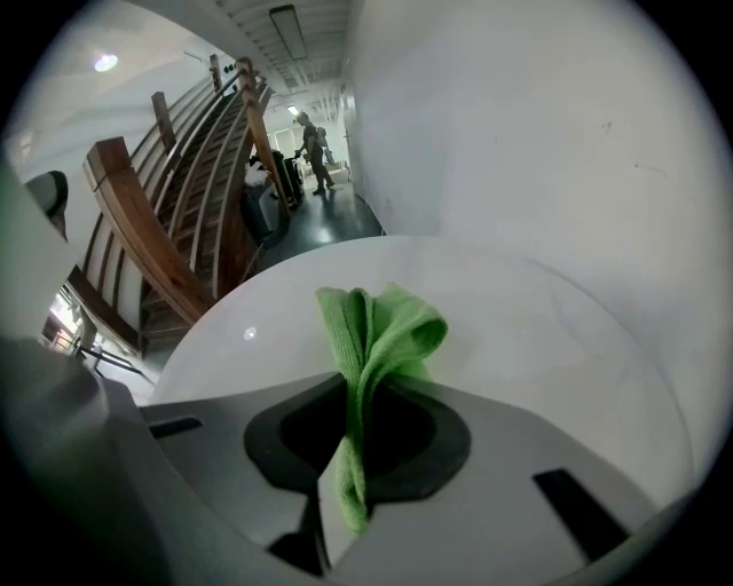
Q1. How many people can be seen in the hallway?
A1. There is one person in the hallway.

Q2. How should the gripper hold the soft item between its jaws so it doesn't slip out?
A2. Pinch a thick, bunched part firmly

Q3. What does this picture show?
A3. A gripper holds a green cloth over a round white surface, with a wooden staircase and a person in a hallway beyond.

Q4. In terms of depth, which comes first from the camera: the point at (322, 382) or the point near (384, 326)?
A4. point at (322, 382)

Q5. Depth estimate for the point at (482, 242), please. (Unit: centimetres) Digits only.
A5. 41.8

